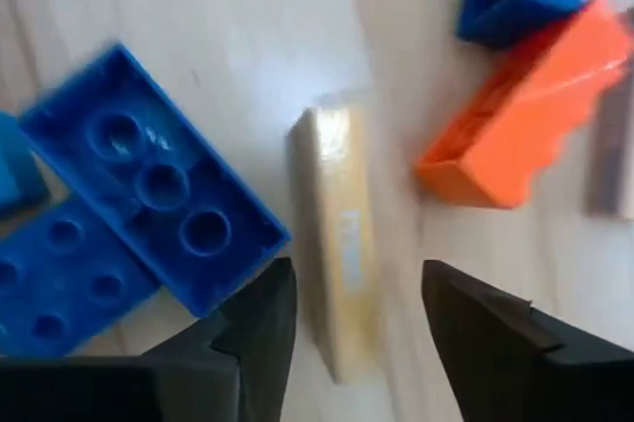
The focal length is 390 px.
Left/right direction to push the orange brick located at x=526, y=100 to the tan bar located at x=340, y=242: left.
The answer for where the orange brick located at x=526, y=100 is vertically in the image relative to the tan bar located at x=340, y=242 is up.
